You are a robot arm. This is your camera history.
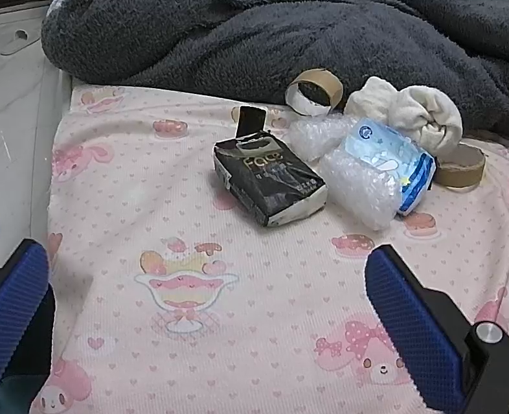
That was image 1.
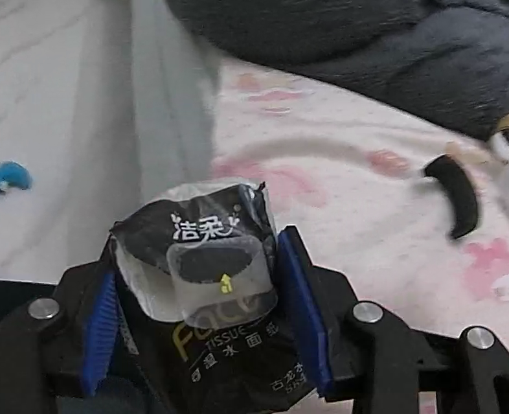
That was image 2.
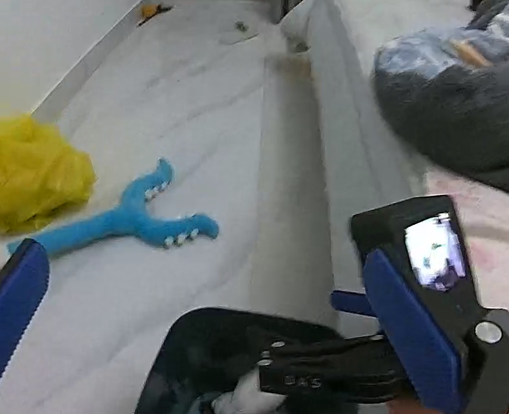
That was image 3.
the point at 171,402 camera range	21.0 inches
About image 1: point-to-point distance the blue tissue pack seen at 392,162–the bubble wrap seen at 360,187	2.4 inches
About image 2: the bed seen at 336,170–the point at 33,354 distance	8.1 inches
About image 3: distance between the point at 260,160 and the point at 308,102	14.3 inches
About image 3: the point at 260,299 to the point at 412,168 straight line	17.8 inches
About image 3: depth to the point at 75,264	31.6 inches
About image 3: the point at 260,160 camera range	43.2 inches
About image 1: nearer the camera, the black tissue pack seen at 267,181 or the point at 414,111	the black tissue pack seen at 267,181
